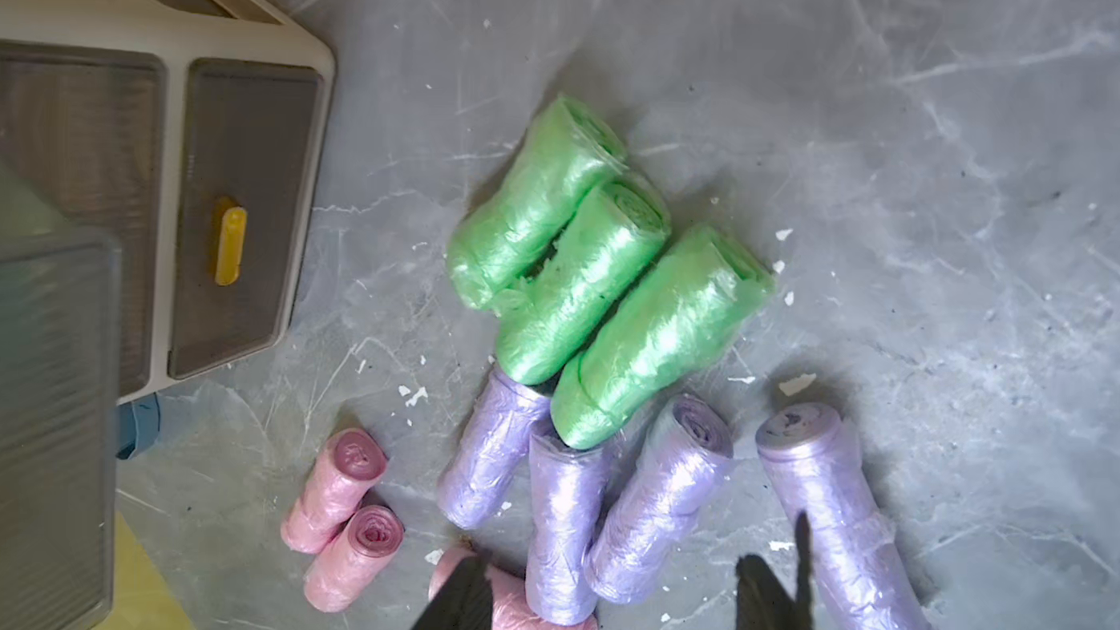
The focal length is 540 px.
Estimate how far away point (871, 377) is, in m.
0.221
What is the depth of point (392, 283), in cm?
33.6
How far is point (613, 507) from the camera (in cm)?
26.5
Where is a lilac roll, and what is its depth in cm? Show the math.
Position in the image: (810, 446)
Opposite edges: (814, 562), (893, 531)
Span in pixels = √((893 − 814)² + (562 − 531)²) = 85 px
Physical span ≈ 3.2 cm
Depth = focal length × physical span ÷ span in pixels = 540 × 3.2 ÷ 85 = 20.3 cm
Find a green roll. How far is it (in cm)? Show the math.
Position in the image: (676, 322)
Opposite edges: (616, 311), (687, 373)
Span in pixels = √((687 − 616)² + (373 − 311)²) = 94 px
Physical span ≈ 3.7 cm
Depth = focal length × physical span ÷ span in pixels = 540 × 3.7 ÷ 94 = 21.3 cm
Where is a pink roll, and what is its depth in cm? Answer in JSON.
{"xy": [350, 462], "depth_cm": 35.8}
